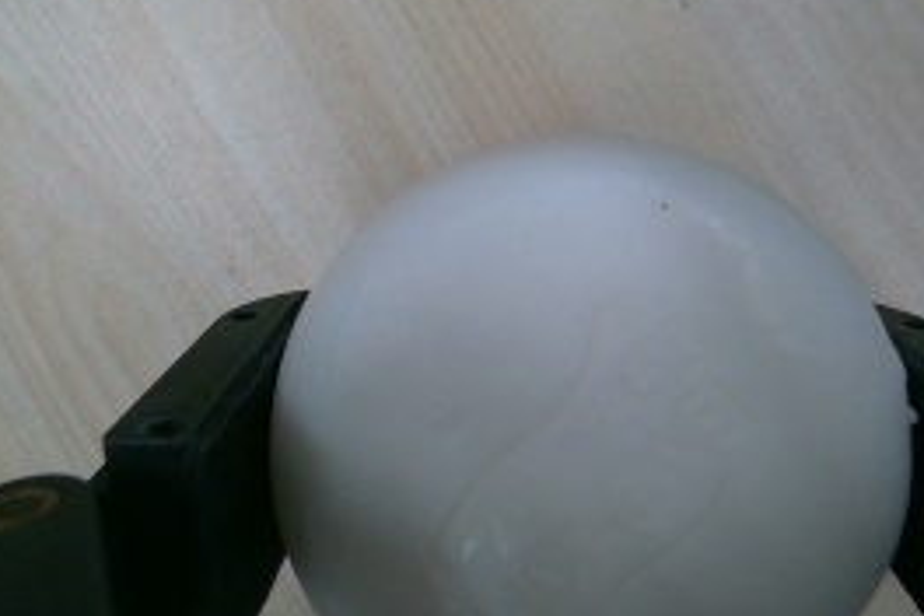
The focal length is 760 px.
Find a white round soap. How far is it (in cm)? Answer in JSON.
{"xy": [593, 425], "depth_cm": 6.7}
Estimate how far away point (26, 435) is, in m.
0.143
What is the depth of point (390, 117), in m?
0.134
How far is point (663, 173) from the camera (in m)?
0.073
